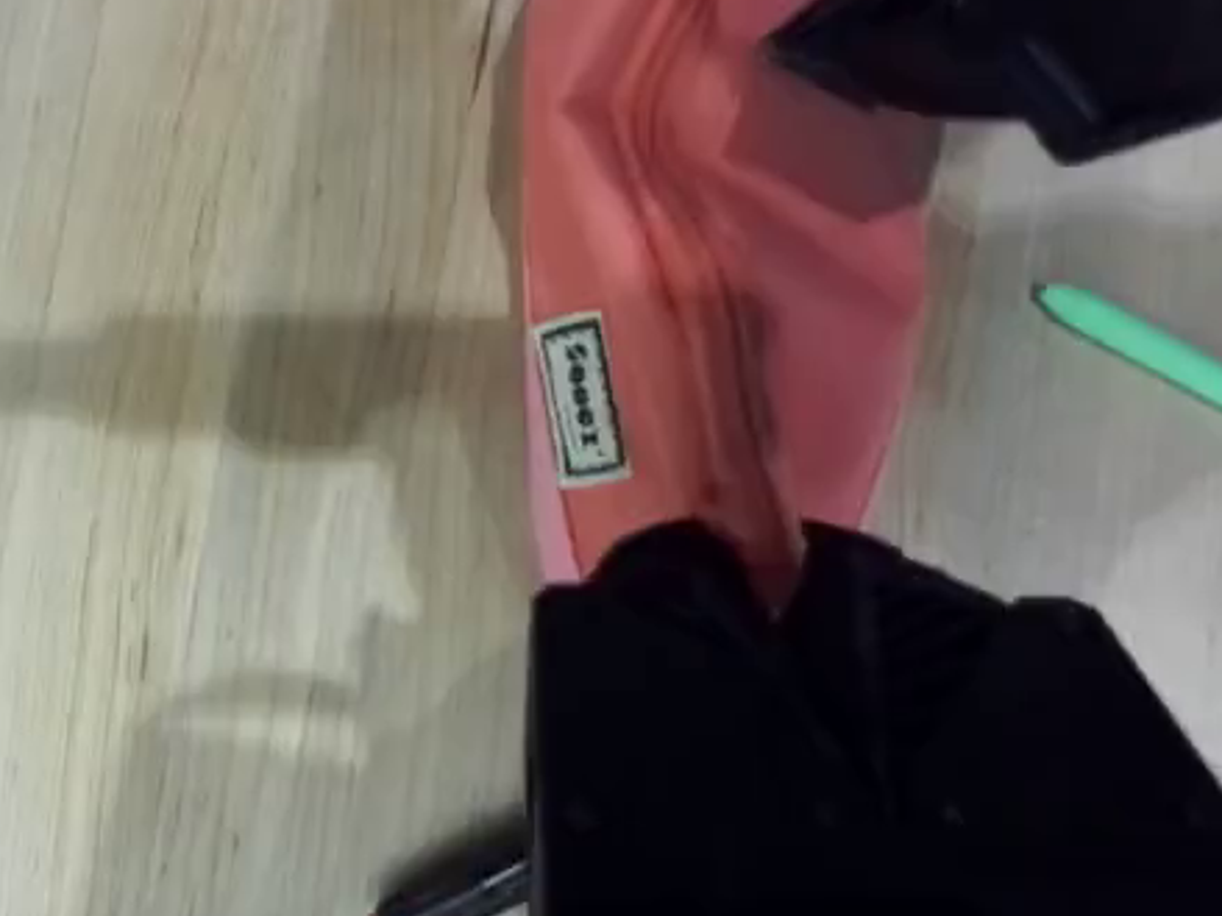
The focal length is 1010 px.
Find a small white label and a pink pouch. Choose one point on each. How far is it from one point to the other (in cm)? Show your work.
Small white label: at (572, 341), depth ≈ 20.0 cm
Pink pouch: at (725, 193), depth ≈ 20.1 cm
Gap in the image plane ≈ 4.2 cm
Depth gap = 20.1 - 20.0 = 0.1 cm
Straight-line distance = √(gap in the image plane² + depth gap²) = √(4.2² + 0.1²) = 4.2 cm
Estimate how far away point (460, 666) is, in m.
0.25
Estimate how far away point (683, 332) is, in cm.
19.1
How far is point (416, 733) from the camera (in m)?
0.25
